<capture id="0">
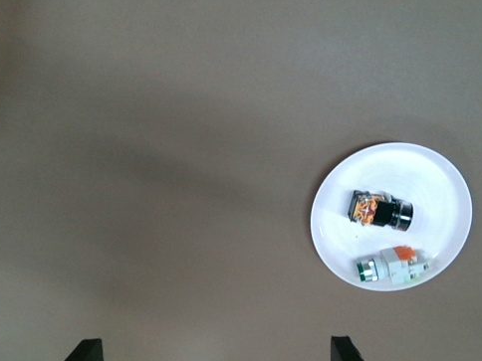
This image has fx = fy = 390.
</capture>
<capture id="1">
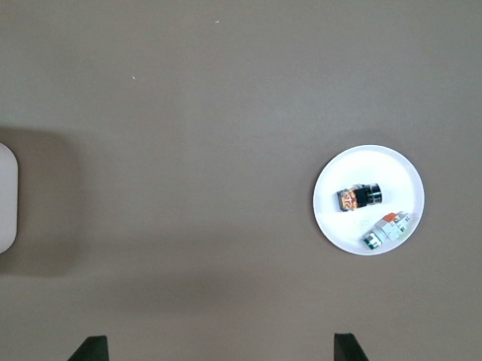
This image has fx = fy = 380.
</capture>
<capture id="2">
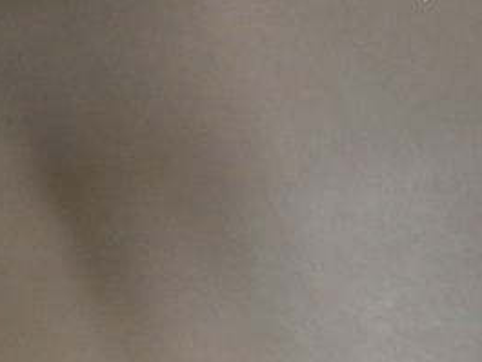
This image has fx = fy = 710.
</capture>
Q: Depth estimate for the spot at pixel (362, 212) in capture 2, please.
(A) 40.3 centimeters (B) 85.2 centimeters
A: A
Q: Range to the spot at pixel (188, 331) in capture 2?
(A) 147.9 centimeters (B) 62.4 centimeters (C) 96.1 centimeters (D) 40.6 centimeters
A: D
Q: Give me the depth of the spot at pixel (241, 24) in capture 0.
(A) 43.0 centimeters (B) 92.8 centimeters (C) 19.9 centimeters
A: A
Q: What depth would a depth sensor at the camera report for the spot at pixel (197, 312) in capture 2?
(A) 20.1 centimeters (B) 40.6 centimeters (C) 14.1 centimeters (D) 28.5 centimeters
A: B
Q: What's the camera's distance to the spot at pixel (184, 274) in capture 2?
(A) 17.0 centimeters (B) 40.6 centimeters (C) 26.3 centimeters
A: B
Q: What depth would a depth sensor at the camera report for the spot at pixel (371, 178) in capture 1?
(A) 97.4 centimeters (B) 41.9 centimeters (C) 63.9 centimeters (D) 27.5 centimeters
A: C
